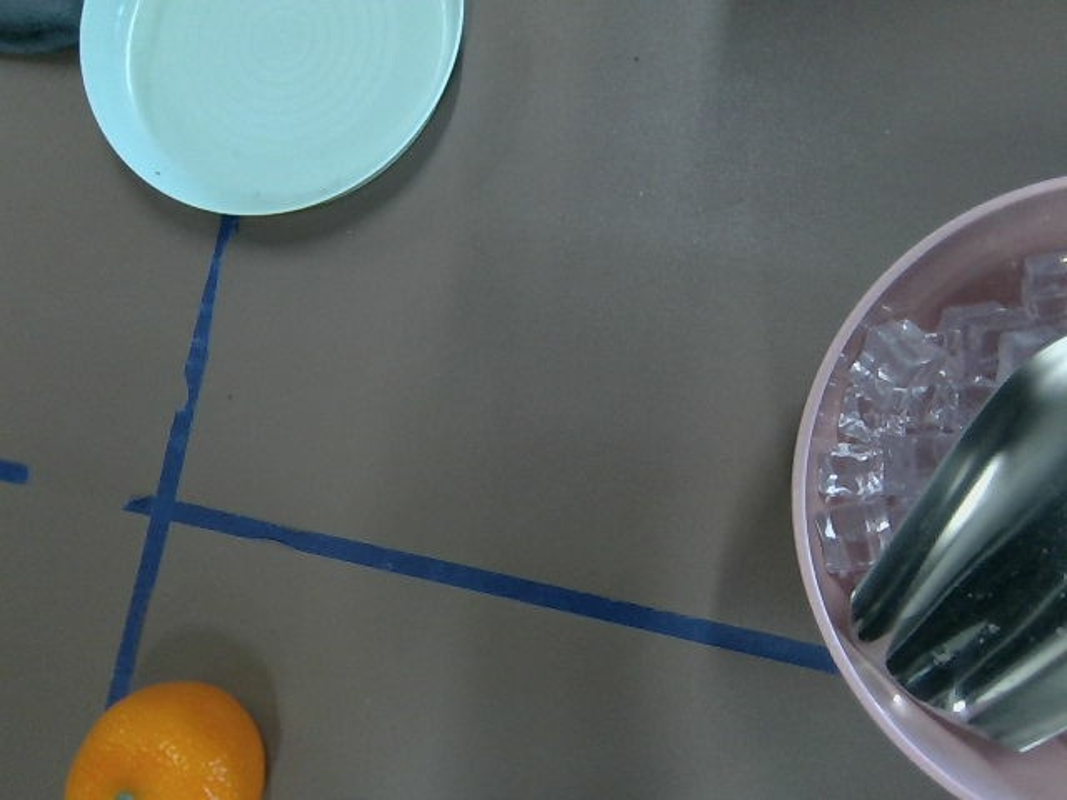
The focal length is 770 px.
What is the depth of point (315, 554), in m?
0.348
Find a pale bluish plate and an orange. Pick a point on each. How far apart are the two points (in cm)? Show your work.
Pale bluish plate: pixel (250, 107), depth ≈ 36.9 cm
Orange: pixel (179, 740), depth ≈ 30.1 cm
Gap across the image ≈ 27.4 cm
Depth gap = 36.9 − 30.1 = 6.8 cm
Total distance = √(gap across the image² + depth gap²) = √(27.4² + 6.8²) = 28.2 cm
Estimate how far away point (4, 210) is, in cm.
38.5
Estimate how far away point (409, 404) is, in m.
0.349
